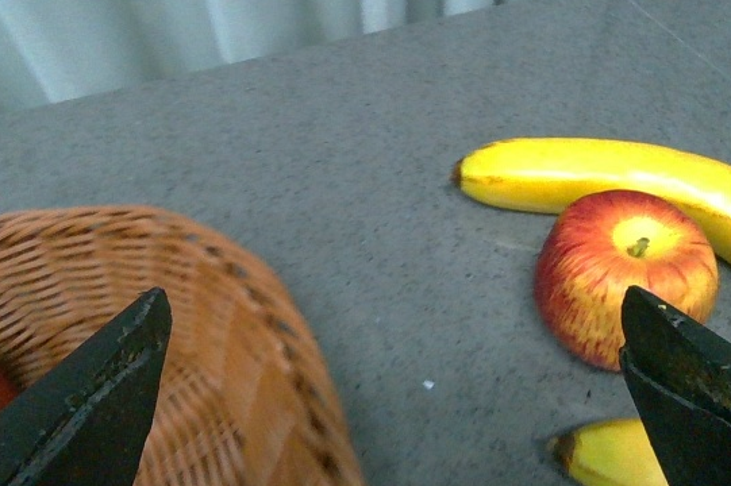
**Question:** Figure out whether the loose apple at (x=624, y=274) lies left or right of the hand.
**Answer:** Right

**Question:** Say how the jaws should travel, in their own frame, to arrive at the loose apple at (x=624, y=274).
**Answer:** Right: 10.2 cm, then down: 6.4 cm, then forward: 8.3 cm

